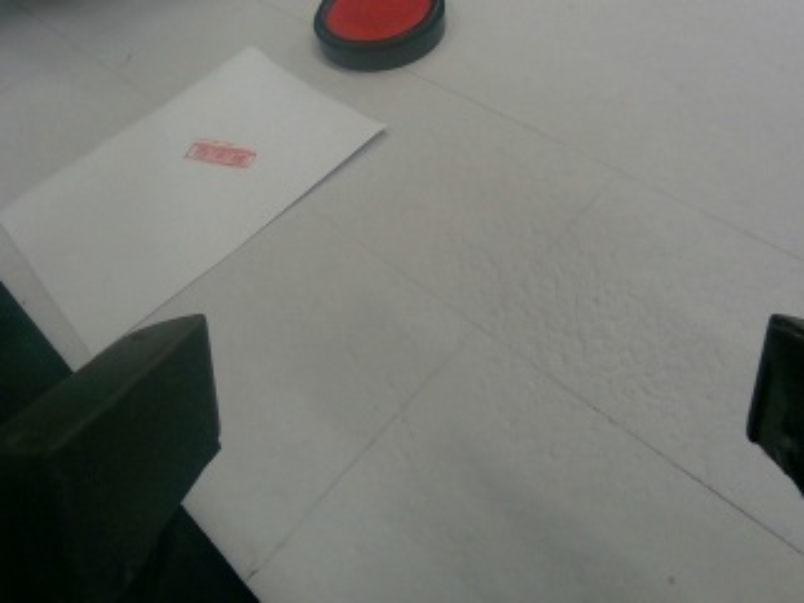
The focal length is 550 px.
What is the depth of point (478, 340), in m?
0.191
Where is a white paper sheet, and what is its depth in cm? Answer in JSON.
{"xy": [131, 222], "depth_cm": 23.9}
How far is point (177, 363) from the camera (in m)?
0.079
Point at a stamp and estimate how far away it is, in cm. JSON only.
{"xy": [212, 152], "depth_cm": 25.7}
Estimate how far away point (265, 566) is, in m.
0.160
